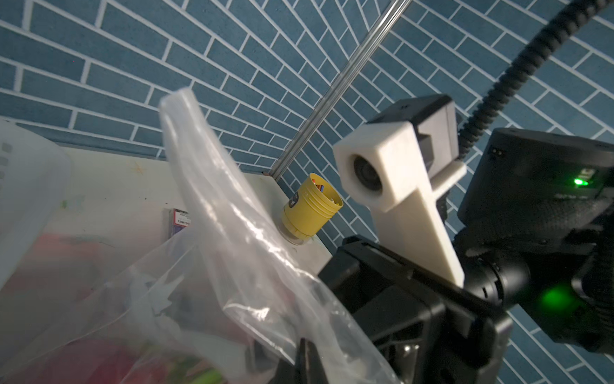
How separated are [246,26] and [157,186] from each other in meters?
0.328

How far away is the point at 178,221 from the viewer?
1.266 feet

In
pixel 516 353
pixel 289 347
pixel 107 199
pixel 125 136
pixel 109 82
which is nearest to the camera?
pixel 289 347

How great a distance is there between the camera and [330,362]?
0.086 metres

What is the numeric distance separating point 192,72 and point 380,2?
1.690 ft

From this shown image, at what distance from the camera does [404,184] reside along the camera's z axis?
9.2cm

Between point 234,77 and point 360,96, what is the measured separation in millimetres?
388

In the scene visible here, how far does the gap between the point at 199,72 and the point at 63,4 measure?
0.188 m

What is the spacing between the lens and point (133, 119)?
0.440m

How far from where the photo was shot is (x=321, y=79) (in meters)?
0.710

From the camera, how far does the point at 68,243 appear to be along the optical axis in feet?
0.890

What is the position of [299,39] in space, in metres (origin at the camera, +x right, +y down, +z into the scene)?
(-0.020, -0.321, 0.564)

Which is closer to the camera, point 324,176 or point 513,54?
point 513,54

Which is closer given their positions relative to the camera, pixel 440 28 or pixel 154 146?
pixel 154 146

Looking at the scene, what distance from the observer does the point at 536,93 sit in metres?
0.549

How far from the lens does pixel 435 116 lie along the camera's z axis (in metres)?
0.098

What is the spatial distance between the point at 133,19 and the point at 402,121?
436 millimetres

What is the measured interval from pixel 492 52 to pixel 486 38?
0.117ft

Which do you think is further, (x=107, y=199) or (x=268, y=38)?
(x=268, y=38)

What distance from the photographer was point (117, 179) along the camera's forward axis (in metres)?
0.381

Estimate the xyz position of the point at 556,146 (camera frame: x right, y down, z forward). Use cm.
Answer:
(12.5, -2.1, 12.5)

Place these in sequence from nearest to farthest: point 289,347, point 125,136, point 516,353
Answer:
point 289,347 < point 125,136 < point 516,353

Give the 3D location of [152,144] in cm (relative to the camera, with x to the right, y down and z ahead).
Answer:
(-33.0, -9.2, 49.7)
